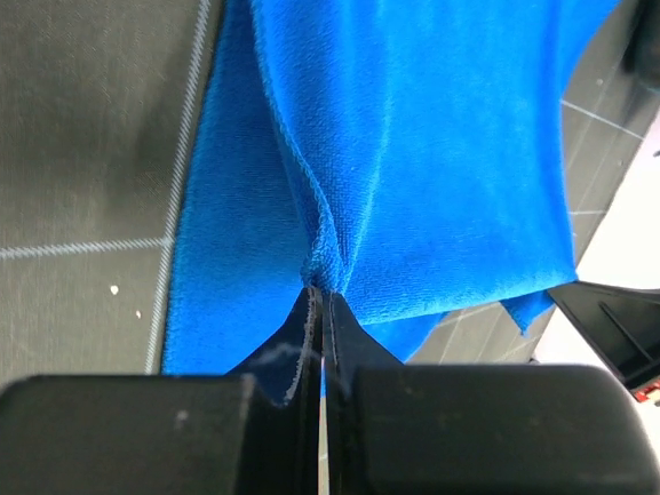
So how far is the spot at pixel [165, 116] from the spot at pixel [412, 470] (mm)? approx. 159mm
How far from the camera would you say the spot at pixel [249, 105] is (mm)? approx. 177mm
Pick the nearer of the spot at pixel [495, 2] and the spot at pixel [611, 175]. the spot at pixel [495, 2]
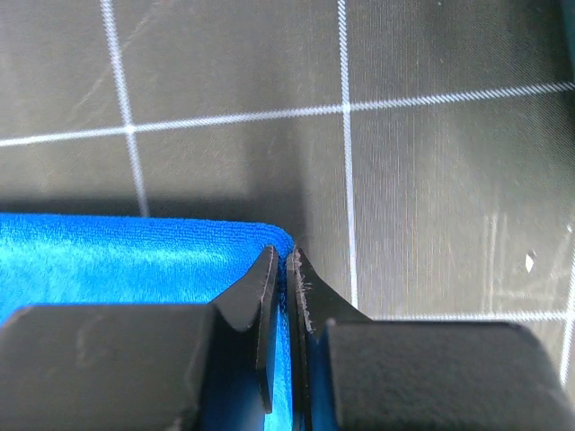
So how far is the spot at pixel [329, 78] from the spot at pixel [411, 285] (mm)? approx. 107mm
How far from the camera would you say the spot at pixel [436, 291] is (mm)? approx. 175mm
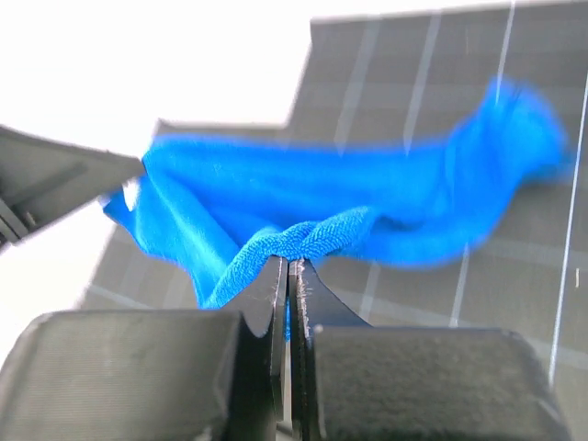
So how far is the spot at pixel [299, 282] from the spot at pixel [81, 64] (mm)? approx. 765mm
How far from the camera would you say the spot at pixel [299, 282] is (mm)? approx. 108mm
